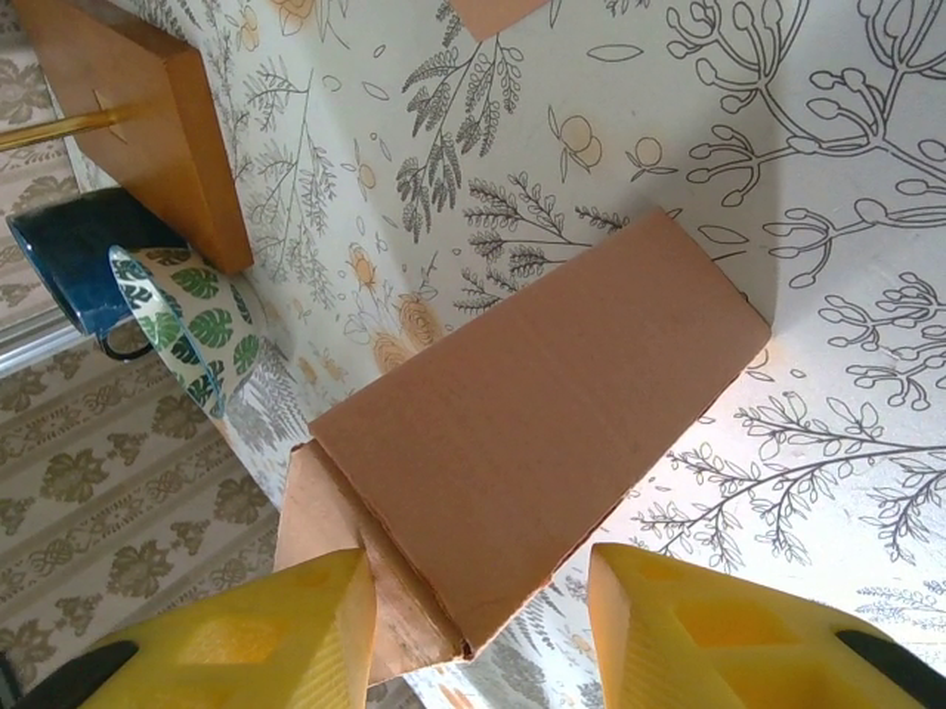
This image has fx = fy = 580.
**How wide does the hand have to open to take the box seen at [470, 468]?**
I'd put it at 4.1 centimetres.

**Camera distance of the box seen at [470, 468]?**
Looks like 9.2 centimetres.

